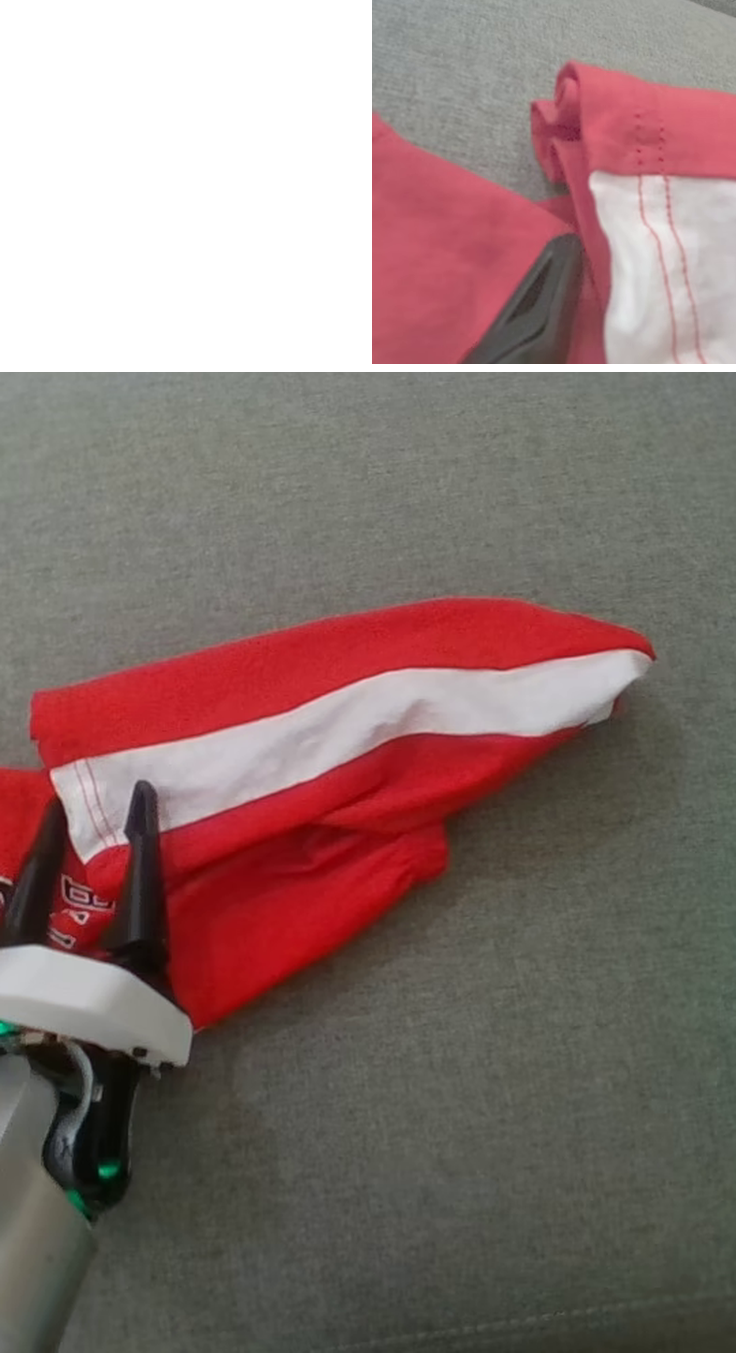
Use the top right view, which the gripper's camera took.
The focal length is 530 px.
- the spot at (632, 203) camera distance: 10 cm
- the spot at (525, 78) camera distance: 17 cm
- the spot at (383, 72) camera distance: 15 cm
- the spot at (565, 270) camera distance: 10 cm
